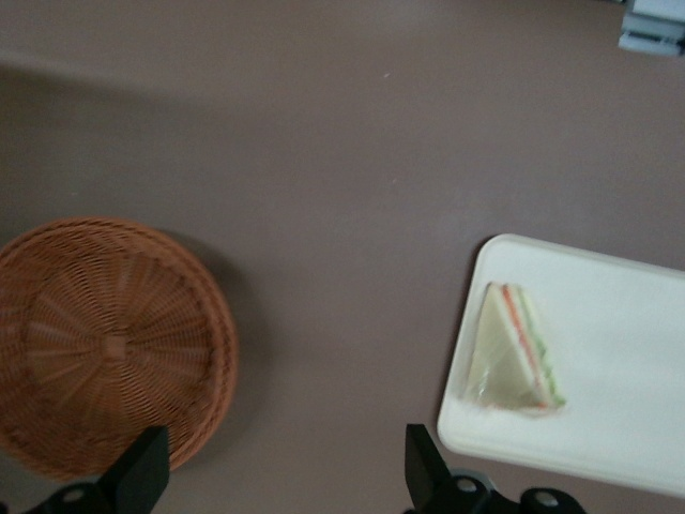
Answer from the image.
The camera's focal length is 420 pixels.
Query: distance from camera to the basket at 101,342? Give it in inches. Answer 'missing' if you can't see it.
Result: 18.5
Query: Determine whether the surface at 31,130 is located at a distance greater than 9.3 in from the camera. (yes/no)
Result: yes
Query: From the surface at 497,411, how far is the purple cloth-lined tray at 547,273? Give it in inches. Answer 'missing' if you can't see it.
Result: missing
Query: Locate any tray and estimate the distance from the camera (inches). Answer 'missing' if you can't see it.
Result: 610,375, 19.6 in
